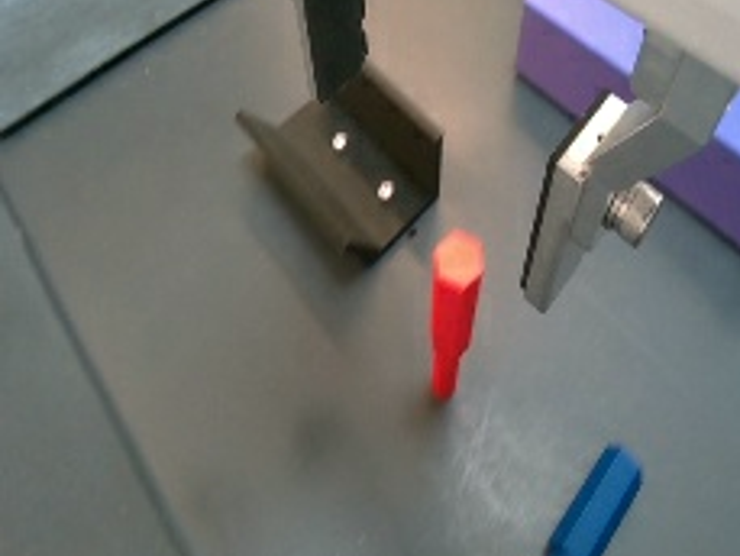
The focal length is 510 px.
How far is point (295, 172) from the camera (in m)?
0.333
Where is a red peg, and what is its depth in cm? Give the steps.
Pixel: (460, 256)
Endpoints: (434, 314), (473, 316)
Span in pixels = sqrt((473 - 434)^2 + (316 - 314)^2) = 39 px
Physical span: about 1.8 cm
Depth = focal length * physical span / span in pixels = 510 * 1.8 / 39 = 23.5 cm
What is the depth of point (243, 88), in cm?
41.7
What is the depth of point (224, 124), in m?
0.401
